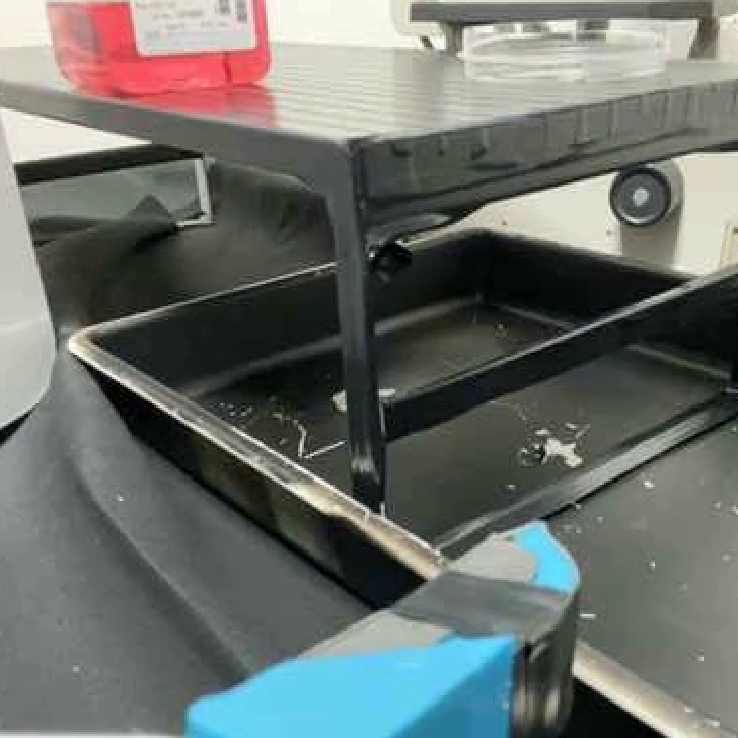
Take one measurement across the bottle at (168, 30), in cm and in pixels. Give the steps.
Actual span ≈ 8.8 cm
Edges: (51, 30), (266, 30)
Apparent span = 266 - 51 = 215 px
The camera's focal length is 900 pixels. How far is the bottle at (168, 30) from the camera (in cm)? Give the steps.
Depth = focal length × actual span / apparent span = 900 × 8.8 / 215 = 36.8 cm
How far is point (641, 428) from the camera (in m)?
0.42
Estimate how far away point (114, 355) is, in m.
0.44
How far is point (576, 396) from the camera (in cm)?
45.0
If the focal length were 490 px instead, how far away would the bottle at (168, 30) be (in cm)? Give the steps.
Depth = focal length × actual span / apparent span = 490 × 8.8 / 215 = 20.1 cm
